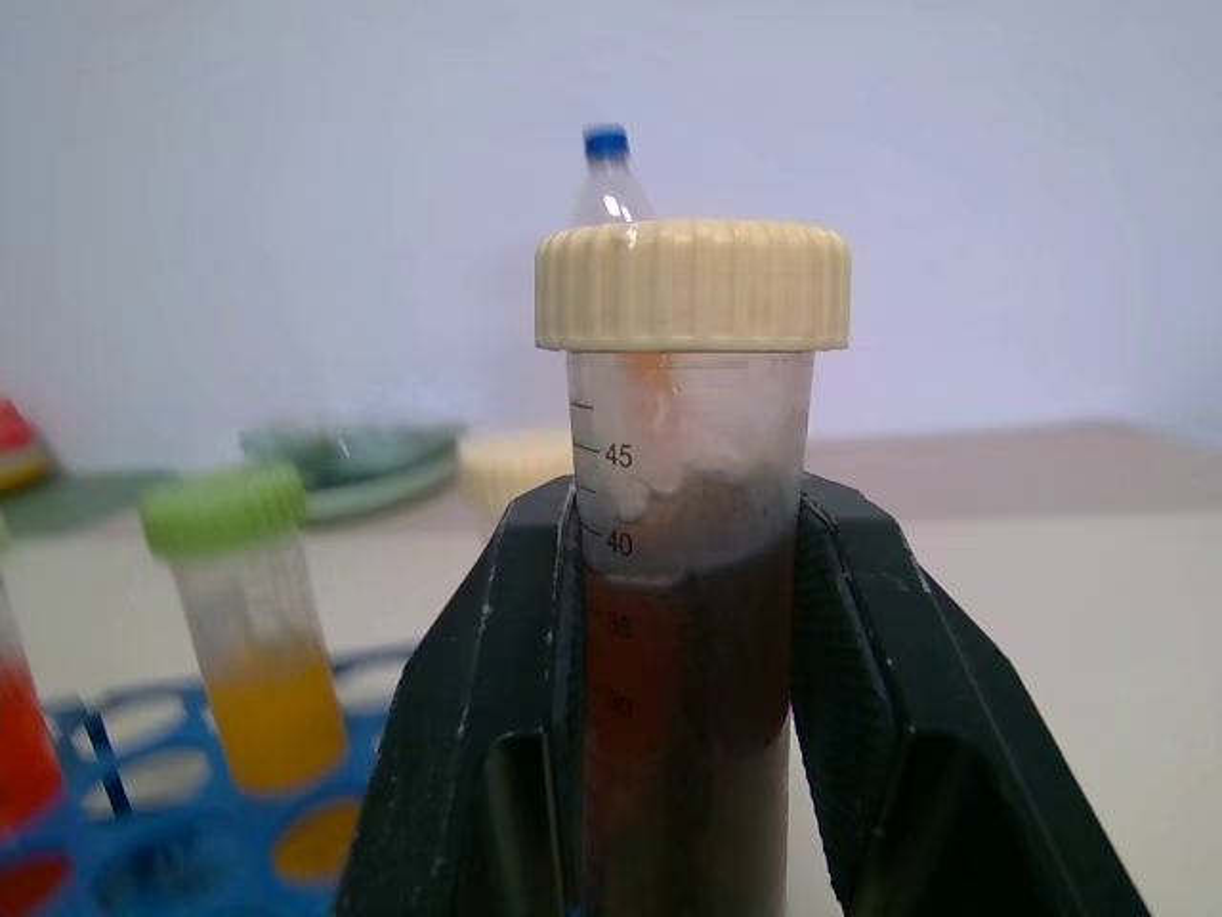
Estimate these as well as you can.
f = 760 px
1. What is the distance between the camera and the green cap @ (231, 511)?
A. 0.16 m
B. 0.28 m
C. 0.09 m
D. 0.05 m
A
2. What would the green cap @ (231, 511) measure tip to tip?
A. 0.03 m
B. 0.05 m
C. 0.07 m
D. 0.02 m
A
